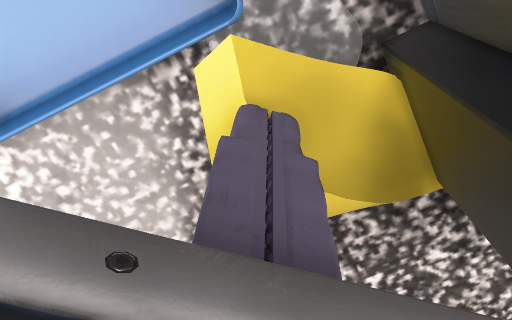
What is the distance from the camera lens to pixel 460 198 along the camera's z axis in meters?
0.250

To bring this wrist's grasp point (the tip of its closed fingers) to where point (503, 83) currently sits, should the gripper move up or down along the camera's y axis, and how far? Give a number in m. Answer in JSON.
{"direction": "up", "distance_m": 0.019}

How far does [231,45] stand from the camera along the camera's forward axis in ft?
0.671

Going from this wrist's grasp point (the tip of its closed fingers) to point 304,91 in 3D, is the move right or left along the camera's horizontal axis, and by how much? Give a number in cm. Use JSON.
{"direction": "right", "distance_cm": 2.1}

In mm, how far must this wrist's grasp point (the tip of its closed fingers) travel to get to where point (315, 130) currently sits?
43

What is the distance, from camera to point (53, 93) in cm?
27.9

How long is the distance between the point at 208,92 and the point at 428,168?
149mm

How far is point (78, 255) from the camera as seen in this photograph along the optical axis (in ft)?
0.218

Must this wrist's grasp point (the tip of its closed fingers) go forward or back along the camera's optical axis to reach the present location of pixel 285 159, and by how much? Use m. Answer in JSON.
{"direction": "back", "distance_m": 0.045}

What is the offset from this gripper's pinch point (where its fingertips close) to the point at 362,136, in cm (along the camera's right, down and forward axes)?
(5.4, -0.3, 6.1)

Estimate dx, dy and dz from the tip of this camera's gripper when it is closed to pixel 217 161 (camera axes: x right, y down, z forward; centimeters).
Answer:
(-1.3, 1.0, -5.7)

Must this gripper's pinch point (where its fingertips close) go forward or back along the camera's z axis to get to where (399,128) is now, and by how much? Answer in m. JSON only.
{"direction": "forward", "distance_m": 0.084}

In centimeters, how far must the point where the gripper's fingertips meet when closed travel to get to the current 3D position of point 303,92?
5.0

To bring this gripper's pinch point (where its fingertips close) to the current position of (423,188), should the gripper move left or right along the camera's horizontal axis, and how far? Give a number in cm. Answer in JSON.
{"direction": "right", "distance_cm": 9.9}

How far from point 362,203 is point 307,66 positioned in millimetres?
74

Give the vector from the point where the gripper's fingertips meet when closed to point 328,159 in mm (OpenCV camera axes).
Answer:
(31, 9, 32)

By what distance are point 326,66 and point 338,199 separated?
75mm

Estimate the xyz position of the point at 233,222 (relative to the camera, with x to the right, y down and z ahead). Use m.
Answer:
(-0.005, 0.014, 0.103)

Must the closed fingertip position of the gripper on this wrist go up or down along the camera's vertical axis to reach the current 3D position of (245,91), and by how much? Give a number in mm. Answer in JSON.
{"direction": "up", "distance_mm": 20}

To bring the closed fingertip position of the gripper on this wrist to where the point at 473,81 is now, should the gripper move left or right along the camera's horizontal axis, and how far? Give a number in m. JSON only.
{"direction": "right", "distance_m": 0.085}
